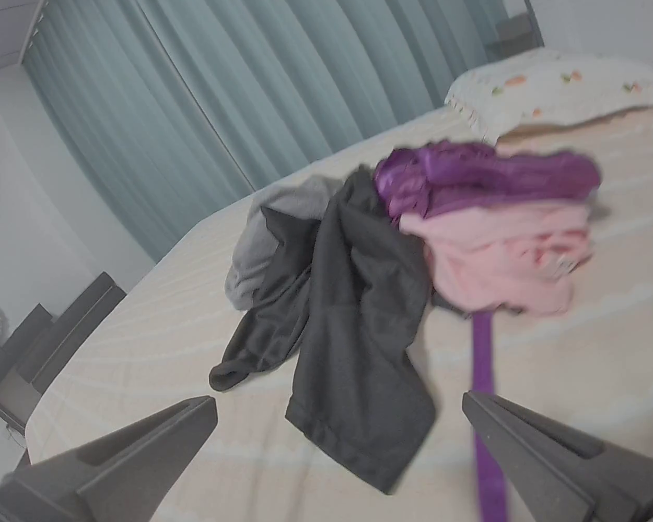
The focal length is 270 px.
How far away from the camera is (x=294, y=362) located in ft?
0.911

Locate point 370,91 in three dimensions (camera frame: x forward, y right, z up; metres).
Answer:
(1.217, 0.215, 0.853)

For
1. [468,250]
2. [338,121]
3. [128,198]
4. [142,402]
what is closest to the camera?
[468,250]

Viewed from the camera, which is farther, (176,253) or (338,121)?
(338,121)

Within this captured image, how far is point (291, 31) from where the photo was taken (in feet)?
3.622

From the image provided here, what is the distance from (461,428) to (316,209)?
0.342m

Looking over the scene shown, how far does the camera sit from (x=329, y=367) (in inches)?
8.54

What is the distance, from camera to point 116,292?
7.151ft

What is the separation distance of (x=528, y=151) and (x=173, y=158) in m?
2.052

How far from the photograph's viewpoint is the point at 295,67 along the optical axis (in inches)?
47.95

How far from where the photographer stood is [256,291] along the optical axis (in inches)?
15.47

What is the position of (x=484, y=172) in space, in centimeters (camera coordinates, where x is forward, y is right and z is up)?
(21.5, 14.1, 8.0)

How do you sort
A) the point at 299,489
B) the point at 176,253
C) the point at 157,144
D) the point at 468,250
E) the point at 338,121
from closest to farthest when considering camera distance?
the point at 299,489, the point at 468,250, the point at 176,253, the point at 338,121, the point at 157,144

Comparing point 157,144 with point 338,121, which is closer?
point 338,121

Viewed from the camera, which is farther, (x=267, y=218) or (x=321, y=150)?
(x=321, y=150)

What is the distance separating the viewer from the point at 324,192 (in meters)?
0.410

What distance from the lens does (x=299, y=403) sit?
0.205 meters

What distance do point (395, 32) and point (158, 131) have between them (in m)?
1.613

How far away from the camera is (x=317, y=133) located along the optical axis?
142.3 cm

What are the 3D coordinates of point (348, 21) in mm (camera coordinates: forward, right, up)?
(1025, 99, 1135)

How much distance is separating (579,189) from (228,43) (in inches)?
66.43

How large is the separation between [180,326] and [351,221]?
0.420m

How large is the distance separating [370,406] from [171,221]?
2416 millimetres
